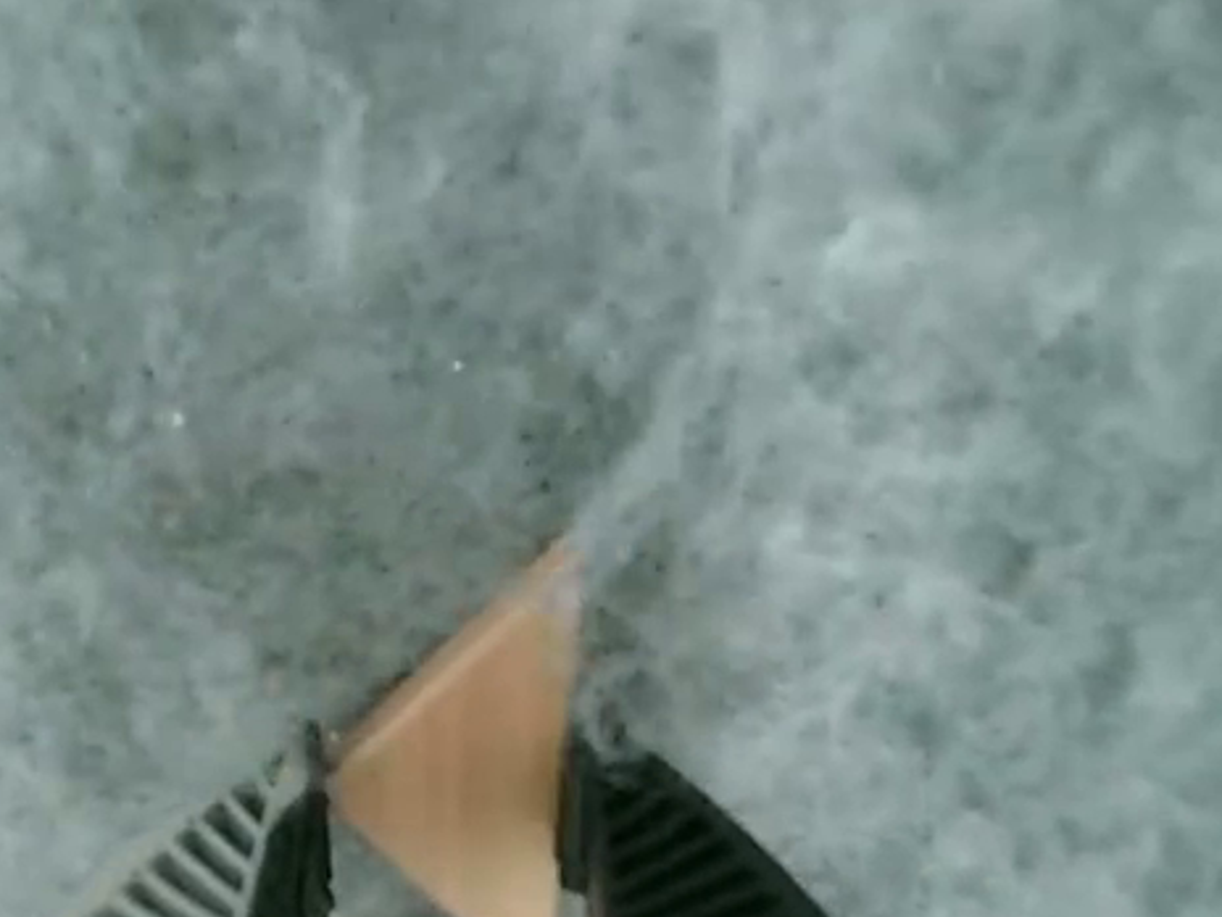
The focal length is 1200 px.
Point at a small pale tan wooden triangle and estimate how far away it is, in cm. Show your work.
Position in the image: (475, 731)
Endpoints: (335, 747), (561, 765)
Size in the image = √((561 - 335)² + (765 - 747)²) = 227 px
Physical size ≈ 2.2 cm
Distance = focal length · physical size / size in the image = 1200 · 2.2 / 227 = 11.6 cm
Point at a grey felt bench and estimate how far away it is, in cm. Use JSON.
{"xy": [22, 328], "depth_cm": 11.3}
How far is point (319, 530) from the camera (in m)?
0.118
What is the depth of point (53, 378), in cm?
11.4
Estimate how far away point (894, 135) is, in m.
0.109
